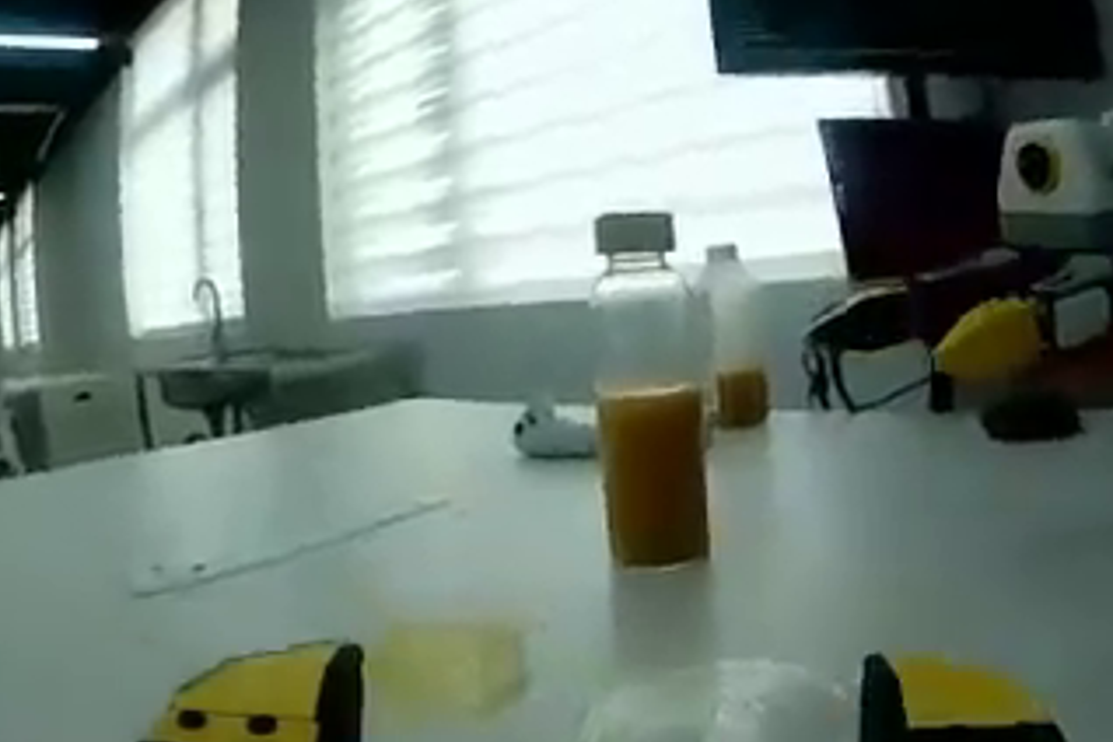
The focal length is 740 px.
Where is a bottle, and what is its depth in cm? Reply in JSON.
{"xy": [642, 302], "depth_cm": 44.6}
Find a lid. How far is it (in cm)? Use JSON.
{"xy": [624, 232], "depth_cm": 44.1}
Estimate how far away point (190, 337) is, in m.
3.089
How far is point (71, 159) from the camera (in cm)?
425.7
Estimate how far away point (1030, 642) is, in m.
0.277
